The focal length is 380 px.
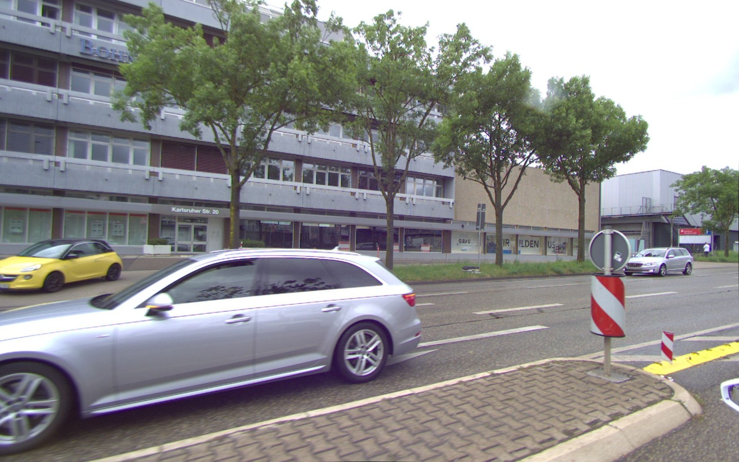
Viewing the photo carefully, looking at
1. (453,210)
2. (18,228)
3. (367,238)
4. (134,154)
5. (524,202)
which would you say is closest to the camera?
(18,228)

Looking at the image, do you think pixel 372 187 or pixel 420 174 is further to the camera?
pixel 420 174

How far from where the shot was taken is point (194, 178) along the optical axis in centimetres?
2684

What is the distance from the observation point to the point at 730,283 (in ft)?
46.9

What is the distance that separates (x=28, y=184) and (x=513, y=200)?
41.2 meters

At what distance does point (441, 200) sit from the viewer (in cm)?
3749

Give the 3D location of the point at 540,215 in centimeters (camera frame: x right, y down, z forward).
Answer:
(1970, -201, 4439)

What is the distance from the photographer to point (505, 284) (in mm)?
14658

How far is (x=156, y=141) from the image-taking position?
2573 centimetres

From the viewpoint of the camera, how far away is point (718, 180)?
119 feet

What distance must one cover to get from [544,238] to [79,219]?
44639mm

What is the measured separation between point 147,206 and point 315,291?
24.2m

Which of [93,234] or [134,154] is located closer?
[93,234]

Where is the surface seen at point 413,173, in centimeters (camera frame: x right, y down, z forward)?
(392, -550, 3595)

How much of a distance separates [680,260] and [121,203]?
3288 cm

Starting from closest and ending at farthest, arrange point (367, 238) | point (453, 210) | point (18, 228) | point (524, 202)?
point (18, 228)
point (453, 210)
point (524, 202)
point (367, 238)

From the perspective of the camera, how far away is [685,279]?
16166 millimetres

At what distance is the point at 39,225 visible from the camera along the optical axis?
2319 cm

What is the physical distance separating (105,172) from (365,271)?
25261mm

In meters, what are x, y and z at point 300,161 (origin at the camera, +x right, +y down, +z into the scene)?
(-5.77, -5.57, 30.60)

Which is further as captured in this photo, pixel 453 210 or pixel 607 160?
pixel 453 210

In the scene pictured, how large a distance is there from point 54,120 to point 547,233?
46.5m

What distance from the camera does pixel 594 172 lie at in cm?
2487
